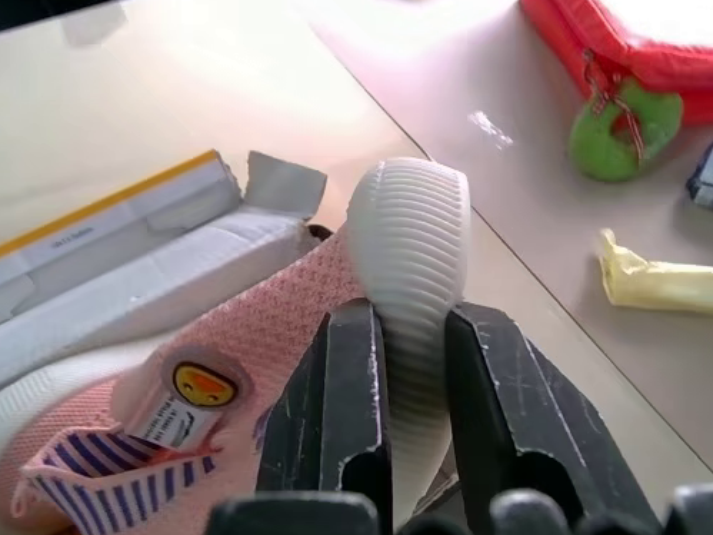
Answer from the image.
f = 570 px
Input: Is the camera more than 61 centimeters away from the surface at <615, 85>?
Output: No
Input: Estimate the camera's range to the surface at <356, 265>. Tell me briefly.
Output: The camera is separated from the surface at <356, 265> by 10.3 centimeters.
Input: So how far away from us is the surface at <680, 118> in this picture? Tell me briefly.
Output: From the viewpoint of this photo, the surface at <680, 118> is 33.3 centimeters away.
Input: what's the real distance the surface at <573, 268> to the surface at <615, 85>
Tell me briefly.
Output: Between the surface at <573, 268> and the surface at <615, 85>, the distance is 12.1 centimeters.
